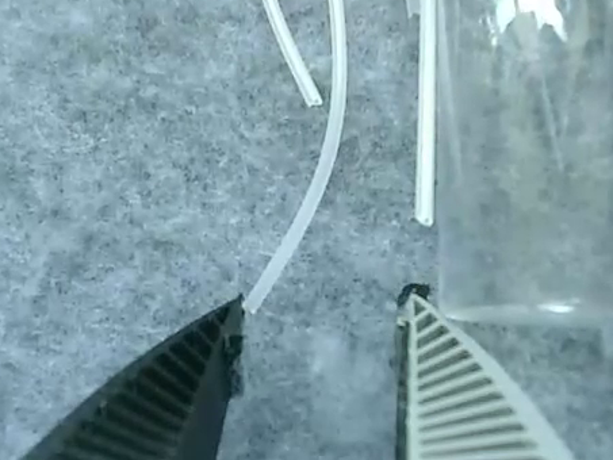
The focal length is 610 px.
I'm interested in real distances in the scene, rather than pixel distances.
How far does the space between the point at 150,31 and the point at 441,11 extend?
0.065 meters

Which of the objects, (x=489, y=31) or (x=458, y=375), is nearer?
(x=458, y=375)

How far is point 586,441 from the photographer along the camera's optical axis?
131mm

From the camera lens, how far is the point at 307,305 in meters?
0.134

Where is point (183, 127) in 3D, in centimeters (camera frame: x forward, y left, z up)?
(13.7, 2.8, 2.3)

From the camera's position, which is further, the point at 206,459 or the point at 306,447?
the point at 306,447

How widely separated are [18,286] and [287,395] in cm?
6.6

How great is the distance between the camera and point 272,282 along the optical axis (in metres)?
0.134

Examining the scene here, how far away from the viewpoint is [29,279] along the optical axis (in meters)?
0.135

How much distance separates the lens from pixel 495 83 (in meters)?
0.136

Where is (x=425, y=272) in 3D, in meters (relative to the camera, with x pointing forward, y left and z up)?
(0.134, -0.026, -0.009)

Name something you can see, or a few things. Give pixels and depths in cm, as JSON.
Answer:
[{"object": "thin dip tube", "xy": [337, 106], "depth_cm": 13.6}]

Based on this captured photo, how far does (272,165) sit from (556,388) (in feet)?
0.249

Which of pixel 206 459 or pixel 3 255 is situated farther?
pixel 3 255

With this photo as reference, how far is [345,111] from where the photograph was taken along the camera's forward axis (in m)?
0.136

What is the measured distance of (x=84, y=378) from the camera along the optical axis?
0.134m

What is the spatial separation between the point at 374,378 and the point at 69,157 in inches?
3.31

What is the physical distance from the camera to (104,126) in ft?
0.449
